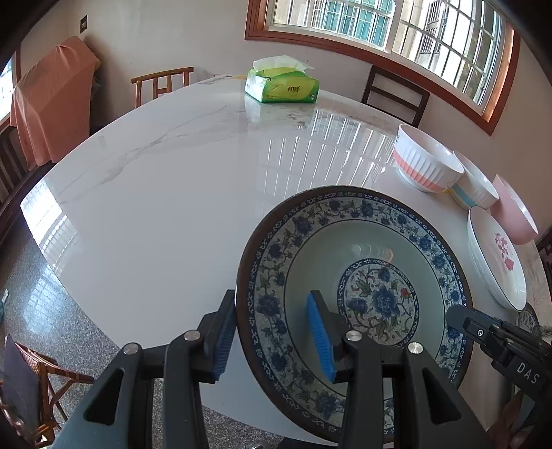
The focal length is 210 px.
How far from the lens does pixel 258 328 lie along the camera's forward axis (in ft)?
0.349

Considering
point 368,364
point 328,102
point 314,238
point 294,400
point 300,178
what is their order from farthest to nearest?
1. point 328,102
2. point 300,178
3. point 314,238
4. point 294,400
5. point 368,364

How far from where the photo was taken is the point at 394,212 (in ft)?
0.576

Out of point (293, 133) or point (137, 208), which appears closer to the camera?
point (137, 208)

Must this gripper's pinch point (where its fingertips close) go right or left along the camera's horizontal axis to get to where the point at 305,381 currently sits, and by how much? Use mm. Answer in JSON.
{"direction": "right", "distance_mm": 19}

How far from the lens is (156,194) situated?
181 mm

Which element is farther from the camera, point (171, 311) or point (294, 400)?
point (171, 311)

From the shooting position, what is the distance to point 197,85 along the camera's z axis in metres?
0.448

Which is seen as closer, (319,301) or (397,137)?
(319,301)

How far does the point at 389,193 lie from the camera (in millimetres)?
222

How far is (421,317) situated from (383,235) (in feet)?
0.263

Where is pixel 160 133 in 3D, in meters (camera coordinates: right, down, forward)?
(-0.169, -0.159, 0.258)

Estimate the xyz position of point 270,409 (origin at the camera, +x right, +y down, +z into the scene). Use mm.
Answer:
(-1, 98, 93)

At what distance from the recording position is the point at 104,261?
0.436 ft

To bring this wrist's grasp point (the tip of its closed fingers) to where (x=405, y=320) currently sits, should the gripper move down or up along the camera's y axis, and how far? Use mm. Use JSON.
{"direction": "down", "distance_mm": 28}

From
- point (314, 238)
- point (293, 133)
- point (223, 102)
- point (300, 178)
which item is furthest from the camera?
point (223, 102)

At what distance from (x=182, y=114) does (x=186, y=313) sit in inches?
13.41

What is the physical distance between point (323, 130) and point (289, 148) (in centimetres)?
10.1

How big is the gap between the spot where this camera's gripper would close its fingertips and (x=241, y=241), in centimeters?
5.0

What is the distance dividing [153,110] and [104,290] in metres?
0.382

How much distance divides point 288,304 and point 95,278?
152 millimetres

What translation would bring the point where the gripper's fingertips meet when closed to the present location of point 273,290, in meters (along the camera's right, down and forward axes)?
(0.001, -0.004, -0.005)

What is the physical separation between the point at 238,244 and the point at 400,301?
13.5cm

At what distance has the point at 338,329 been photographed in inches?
3.29

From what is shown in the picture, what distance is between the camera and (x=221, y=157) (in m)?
0.224

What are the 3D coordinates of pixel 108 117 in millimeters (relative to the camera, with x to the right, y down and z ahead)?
(-1666, -1236, 1401)

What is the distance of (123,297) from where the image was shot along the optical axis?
0.120 meters
